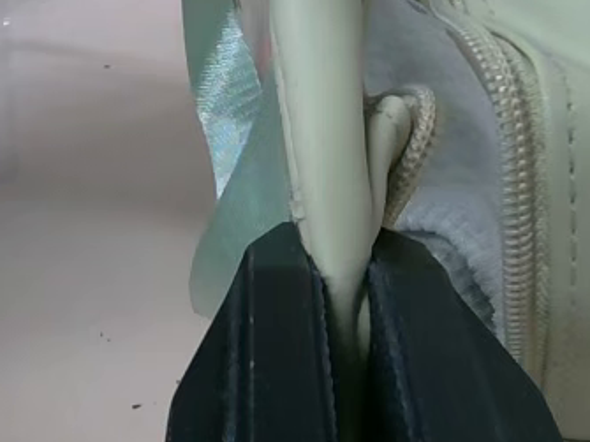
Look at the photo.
direct distance the zipper at (509, 127)–the spot at (41, 370) = 21 centimeters
lens-to-zipper at (509, 127) distance = 8 centimeters
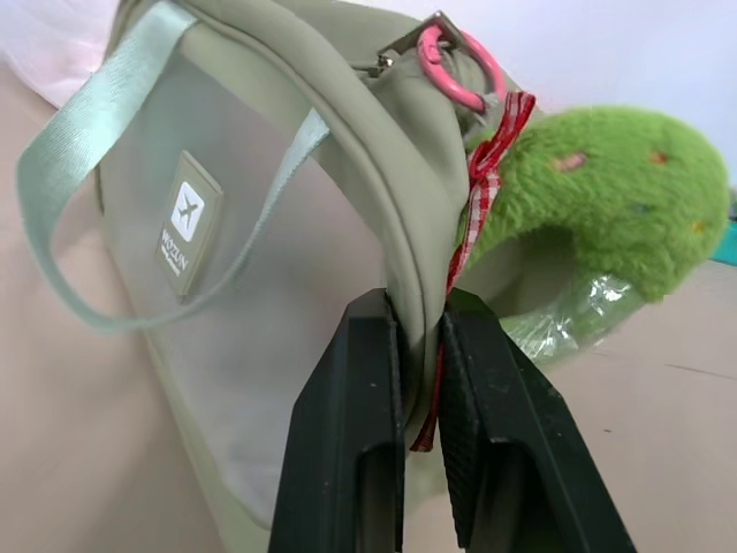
direct distance the spot at (624, 145)–the green plush keychain at (598, 202) = 1 centimeter
lens-to-green plush keychain at (598, 202) distance = 9 centimeters
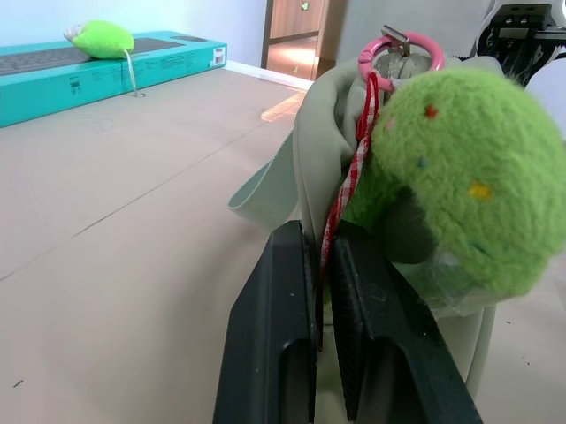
direct distance the spot at (316, 193)–the spot at (3, 105) = 44 centimeters
lens-to-spot at (143, 72) distance = 54 centimeters
